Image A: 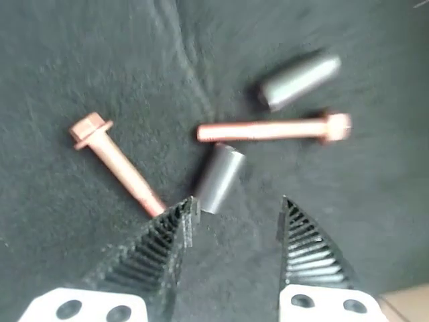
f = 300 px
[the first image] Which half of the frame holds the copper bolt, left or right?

left

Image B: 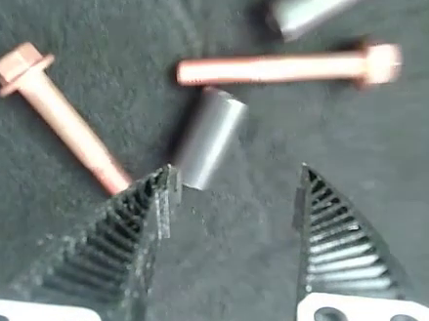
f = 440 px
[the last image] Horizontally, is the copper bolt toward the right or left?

left

